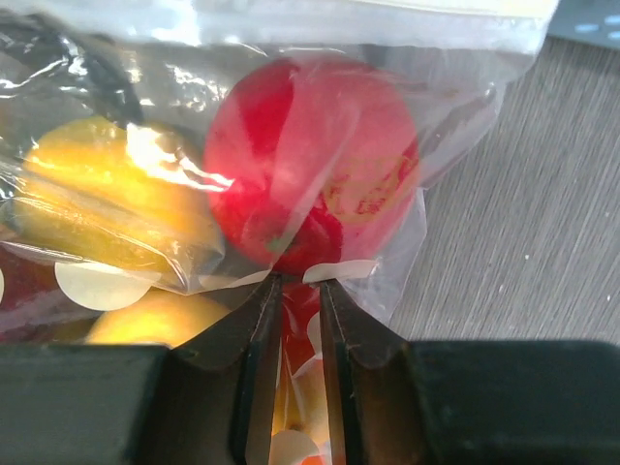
To swap the red fruit seen at <311, 147> and the yellow fruit seen at <108, 194>, which way should someone at the camera slide the yellow fruit seen at <108, 194>, left or right? -> right
If I nudge the red fruit seen at <311, 147> closer to the yellow fruit seen at <108, 194>, which way does it travel in the photo, left or right? -> left
